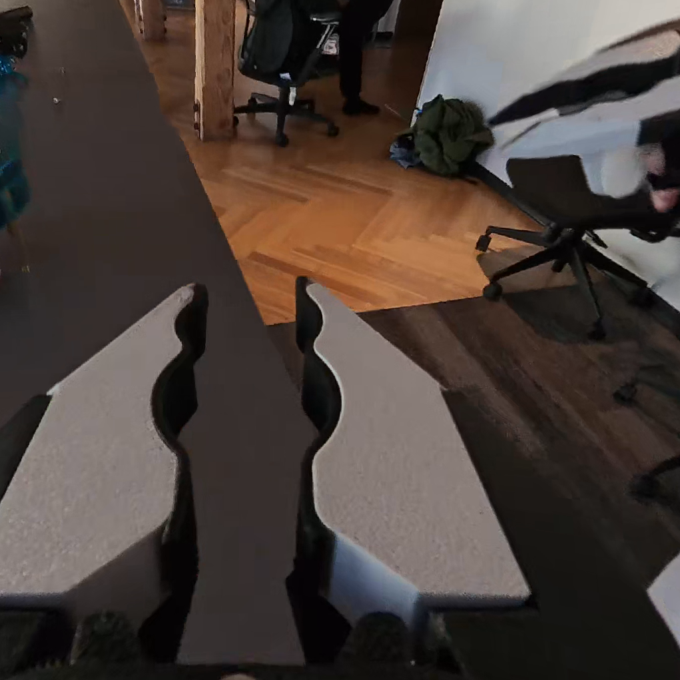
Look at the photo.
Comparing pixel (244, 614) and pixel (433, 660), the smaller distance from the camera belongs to pixel (433, 660).
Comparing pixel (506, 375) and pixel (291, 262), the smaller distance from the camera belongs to pixel (506, 375).
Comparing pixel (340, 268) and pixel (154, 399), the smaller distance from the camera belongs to pixel (154, 399).
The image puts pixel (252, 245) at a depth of 2.28 m.
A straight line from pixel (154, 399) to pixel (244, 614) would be 0.13 m long.
